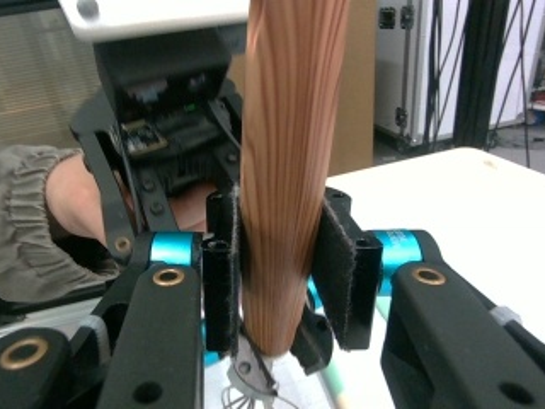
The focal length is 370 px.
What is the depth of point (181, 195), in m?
0.179
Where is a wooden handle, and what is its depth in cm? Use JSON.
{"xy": [295, 28], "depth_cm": 6.5}
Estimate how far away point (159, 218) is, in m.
0.144
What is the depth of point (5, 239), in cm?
22.5
